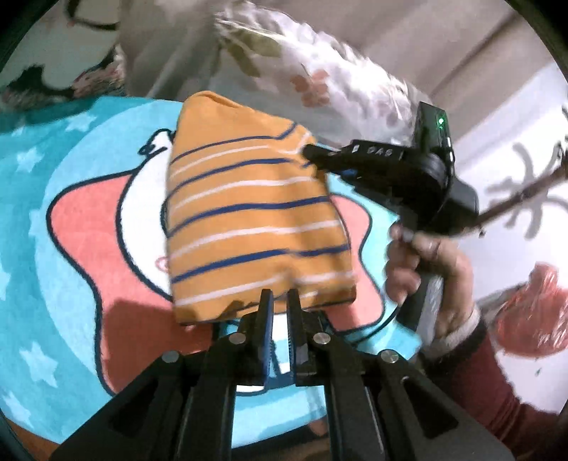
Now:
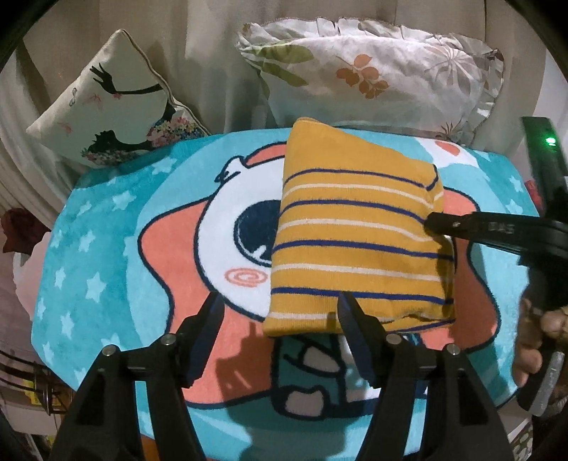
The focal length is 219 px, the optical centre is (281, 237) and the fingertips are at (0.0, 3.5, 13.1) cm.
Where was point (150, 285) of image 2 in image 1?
[68, 275]
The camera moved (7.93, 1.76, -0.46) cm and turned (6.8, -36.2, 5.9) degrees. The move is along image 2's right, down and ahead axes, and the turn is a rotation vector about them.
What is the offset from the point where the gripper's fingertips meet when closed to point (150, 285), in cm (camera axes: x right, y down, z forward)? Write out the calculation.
Same point in image 1: (68, 275)
Lens distortion: too large to triangulate
Depth by eye ≈ 24.5 cm
Right of the camera ≈ -17.2 cm
Down from the camera ≈ 6.4 cm
From the fingertips = (right, down, depth) - fingertips = (-17.2, 6.4, 24.5) - (0.0, 3.5, 13.1) = (-17.2, 2.9, 11.4) cm
Between the fingers? no
